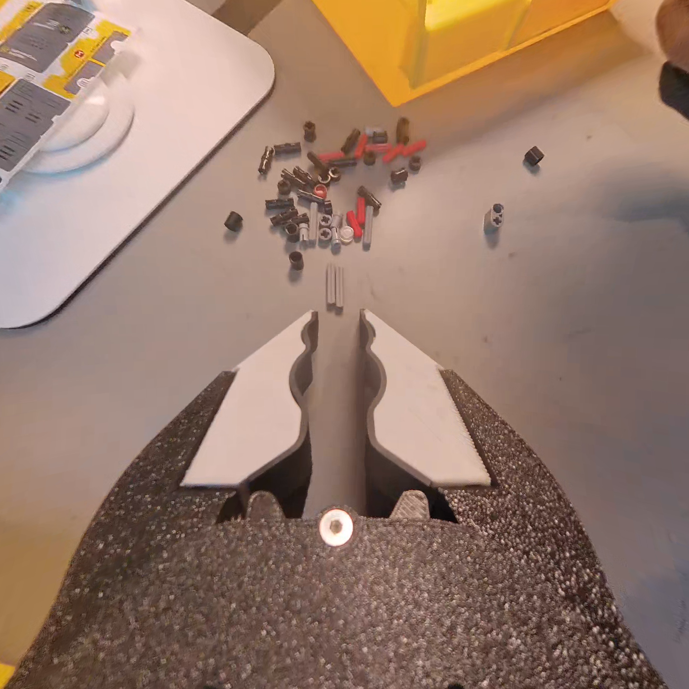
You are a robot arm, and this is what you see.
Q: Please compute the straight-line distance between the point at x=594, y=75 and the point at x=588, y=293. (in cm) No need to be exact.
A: about 16 centimeters
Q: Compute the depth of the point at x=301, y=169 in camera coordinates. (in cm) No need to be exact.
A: about 17 centimeters
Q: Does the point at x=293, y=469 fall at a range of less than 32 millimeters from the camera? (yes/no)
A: no
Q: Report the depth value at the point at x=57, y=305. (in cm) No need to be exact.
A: about 15 centimeters
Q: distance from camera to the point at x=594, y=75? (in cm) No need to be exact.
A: about 20 centimeters
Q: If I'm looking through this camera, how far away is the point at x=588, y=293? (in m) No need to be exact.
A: about 0.16 meters
